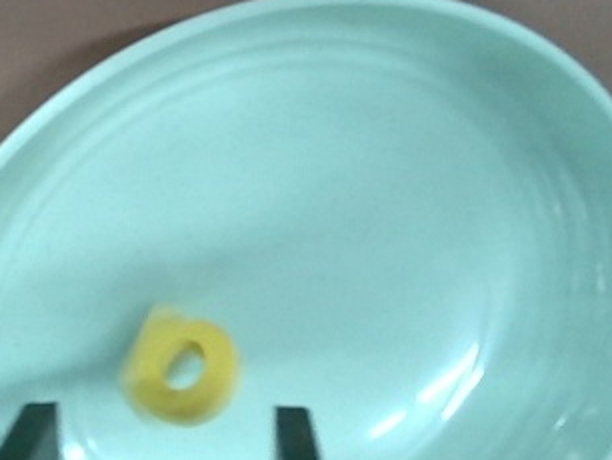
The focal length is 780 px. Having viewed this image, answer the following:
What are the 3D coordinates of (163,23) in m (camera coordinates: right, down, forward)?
(-0.032, -0.047, 0.171)

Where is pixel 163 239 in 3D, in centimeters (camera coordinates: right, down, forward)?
(-3.5, 0.2, 18.7)

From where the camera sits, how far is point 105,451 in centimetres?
20.7

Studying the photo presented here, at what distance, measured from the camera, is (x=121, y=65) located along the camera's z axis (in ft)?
0.484

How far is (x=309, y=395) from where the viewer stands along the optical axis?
222 mm

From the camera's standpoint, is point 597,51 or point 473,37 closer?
point 473,37

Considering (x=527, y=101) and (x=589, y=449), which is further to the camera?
(x=589, y=449)

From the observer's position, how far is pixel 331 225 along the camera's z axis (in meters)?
0.201

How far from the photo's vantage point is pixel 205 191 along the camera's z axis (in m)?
0.186

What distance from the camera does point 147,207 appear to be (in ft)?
0.598

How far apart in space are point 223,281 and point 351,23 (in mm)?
72

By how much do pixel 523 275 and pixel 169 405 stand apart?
0.104 m

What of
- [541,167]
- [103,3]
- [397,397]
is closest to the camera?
[103,3]

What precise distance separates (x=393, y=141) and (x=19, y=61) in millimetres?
92

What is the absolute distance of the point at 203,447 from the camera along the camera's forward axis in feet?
0.713

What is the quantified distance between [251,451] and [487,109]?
0.373 feet

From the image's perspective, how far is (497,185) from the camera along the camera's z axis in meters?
0.210

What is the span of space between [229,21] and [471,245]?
0.325ft

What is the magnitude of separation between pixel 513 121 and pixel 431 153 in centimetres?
2.1

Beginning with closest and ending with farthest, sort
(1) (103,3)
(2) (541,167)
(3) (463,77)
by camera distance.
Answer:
(1) (103,3) < (3) (463,77) < (2) (541,167)

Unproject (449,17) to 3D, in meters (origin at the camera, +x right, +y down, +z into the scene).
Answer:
(0.031, -0.047, 0.170)

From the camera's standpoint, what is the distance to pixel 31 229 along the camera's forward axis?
172mm

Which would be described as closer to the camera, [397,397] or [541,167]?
[541,167]
